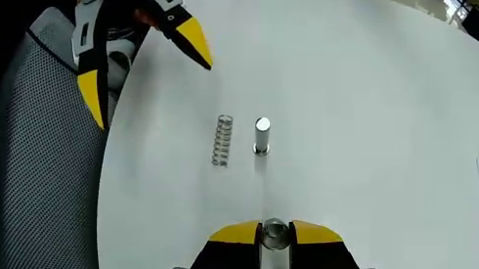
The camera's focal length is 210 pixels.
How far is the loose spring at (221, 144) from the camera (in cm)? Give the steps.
Physical span: about 5.6 cm
Edge pixels: (218, 166), (226, 115)
Span in pixels = sqrt((226 - 218)^2 + (166 - 115)^2) = 52 px
Distance from the camera = focal length * physical span / span in pixels = 210 * 5.6 / 52 = 22.6 cm
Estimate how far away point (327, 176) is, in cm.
20.7
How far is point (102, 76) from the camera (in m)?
0.123
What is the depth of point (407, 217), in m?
0.189
